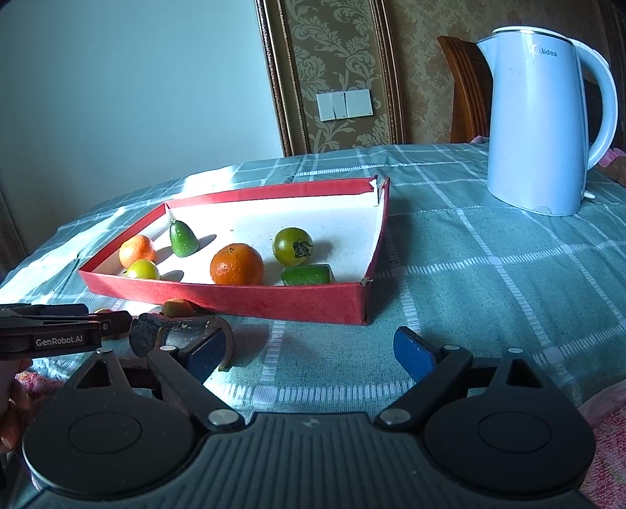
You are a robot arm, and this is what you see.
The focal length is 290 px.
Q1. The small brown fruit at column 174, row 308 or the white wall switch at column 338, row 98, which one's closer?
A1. The small brown fruit

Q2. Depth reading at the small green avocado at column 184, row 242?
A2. About 0.30 meters

